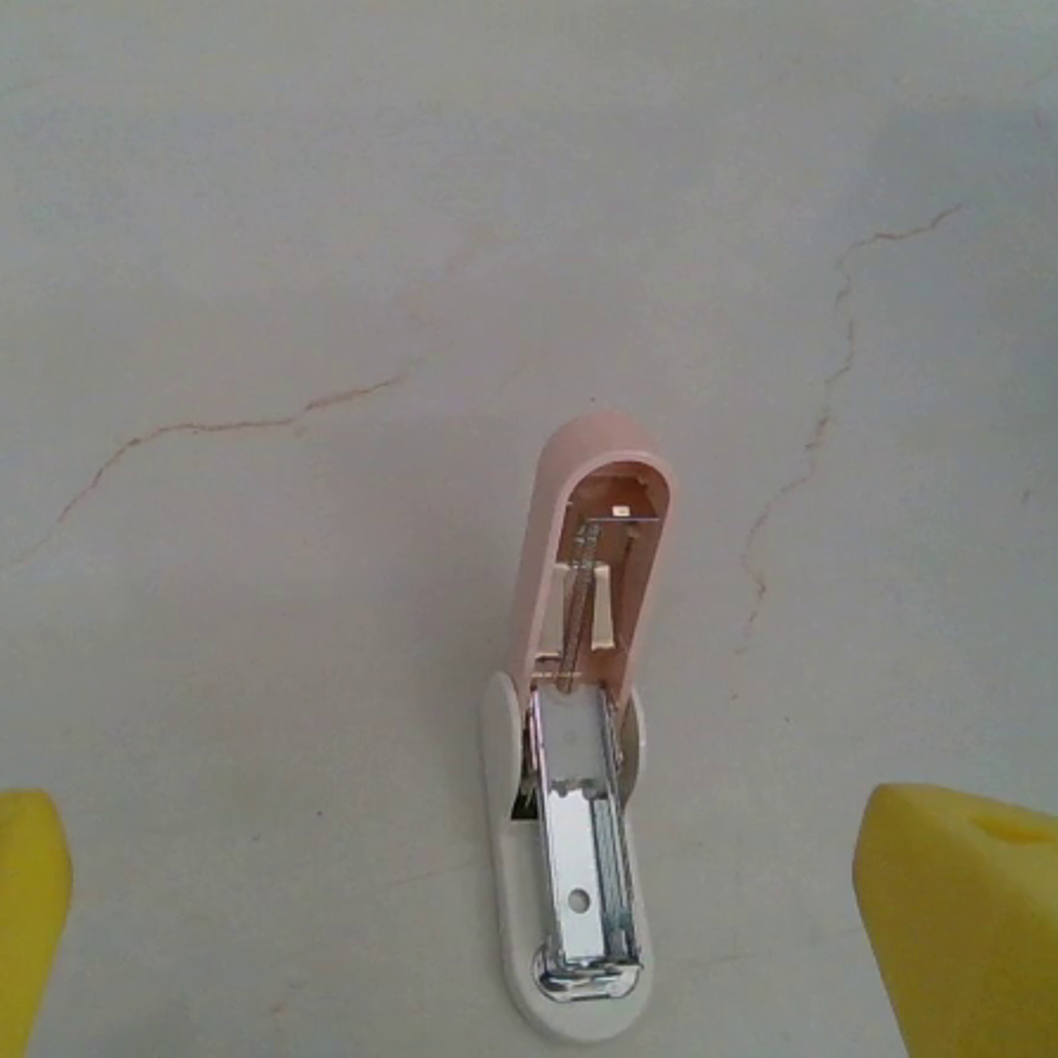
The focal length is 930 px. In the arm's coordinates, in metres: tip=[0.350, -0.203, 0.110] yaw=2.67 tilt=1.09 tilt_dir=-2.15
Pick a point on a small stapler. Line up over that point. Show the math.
Small stapler: at (571, 751)
Where the gripper would land: (366, 983)
Error right in the picture ≈ 0.036 m
Error up in the picture ≈ 0.037 m
Picture right, in the arm's axes = (cos(yaw), sin(yaw)) = (cos(2.67), sin(2.67)) = (-0.891, 0.454)
Picture up, in the arm's axes = (-sin(yaw), cos(yaw)) = (-0.454, -0.891)
Move = error right × picture right + error up × picture up = 0.036 × (-0.891, 0.454) + 0.037 × (-0.454, -0.891) = (-0.049, -0.017) m
Goal = tip + move = (0.350, -0.203) + (-0.049, -0.017) = (0.301, -0.220) m
Length of the move = √((-0.049)² + (-0.017)²) = 0.052 m
Lined up to begin with (within 0.02 m)? 0.052 ≥ 0.02, so no
